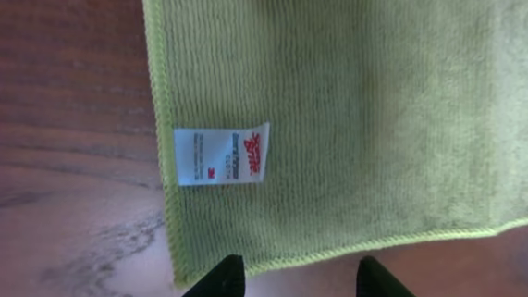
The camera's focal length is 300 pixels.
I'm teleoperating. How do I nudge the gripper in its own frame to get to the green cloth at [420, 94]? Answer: The move is 2.1 in to the right, 1.7 in up and 2.3 in forward.
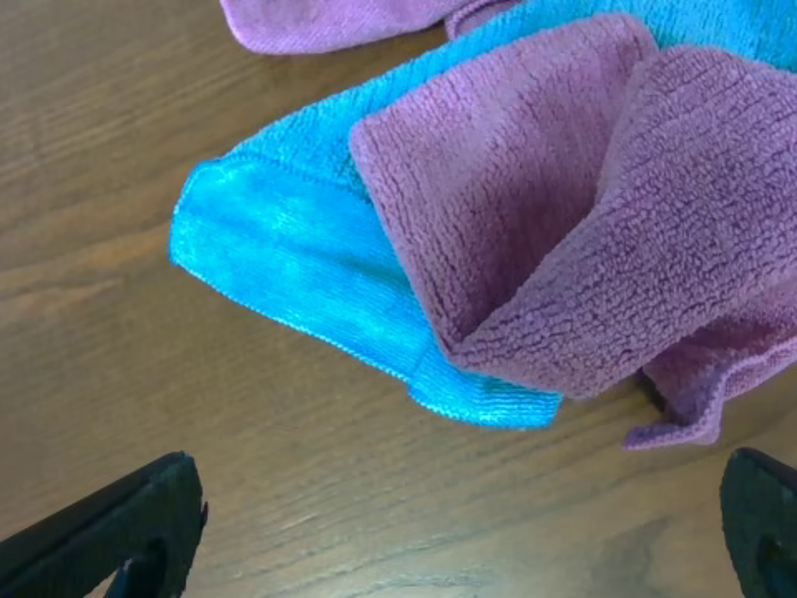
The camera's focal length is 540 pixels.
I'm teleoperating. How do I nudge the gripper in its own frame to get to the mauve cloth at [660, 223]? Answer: The move is 2.2 in to the right, 1.1 in up and 2.7 in forward.
